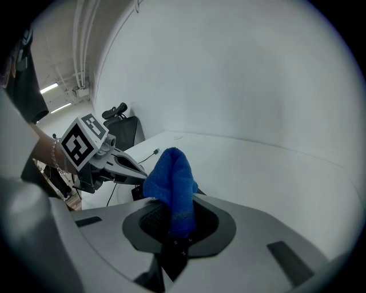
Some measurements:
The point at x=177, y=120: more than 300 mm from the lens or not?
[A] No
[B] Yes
[B]
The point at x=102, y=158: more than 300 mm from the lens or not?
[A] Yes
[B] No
[B]
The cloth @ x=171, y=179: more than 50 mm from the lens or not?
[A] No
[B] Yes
[B]
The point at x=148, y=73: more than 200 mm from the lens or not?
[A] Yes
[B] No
[A]
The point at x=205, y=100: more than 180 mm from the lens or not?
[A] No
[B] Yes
[B]
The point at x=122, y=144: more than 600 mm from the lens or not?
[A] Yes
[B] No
[A]
